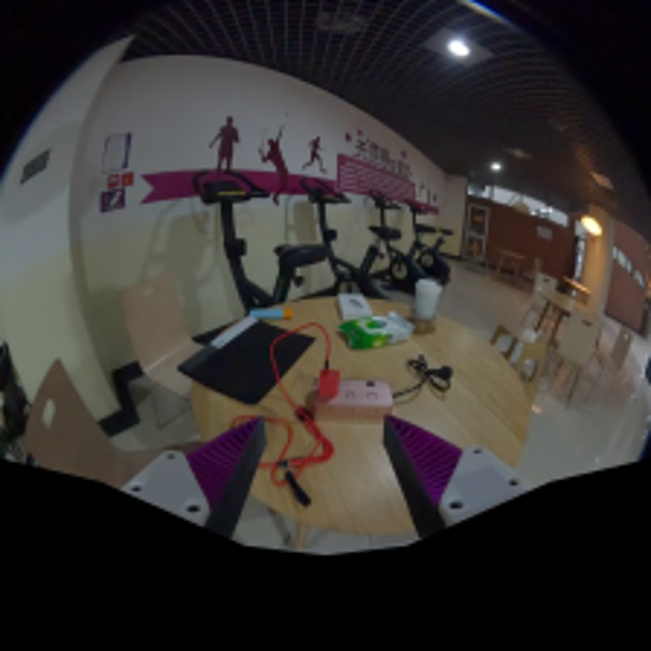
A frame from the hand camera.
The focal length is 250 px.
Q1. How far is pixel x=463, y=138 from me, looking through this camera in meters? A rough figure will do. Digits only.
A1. 2.9

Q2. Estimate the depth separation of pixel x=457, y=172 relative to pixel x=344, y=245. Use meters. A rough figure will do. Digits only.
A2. 2.1

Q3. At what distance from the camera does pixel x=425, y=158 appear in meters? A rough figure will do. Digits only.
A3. 4.5

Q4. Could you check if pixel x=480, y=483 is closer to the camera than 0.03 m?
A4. No

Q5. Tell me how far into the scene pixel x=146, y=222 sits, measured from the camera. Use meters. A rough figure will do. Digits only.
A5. 1.4

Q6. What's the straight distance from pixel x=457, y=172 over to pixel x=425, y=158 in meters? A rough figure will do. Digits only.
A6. 1.7

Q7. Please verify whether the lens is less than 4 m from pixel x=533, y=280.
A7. No

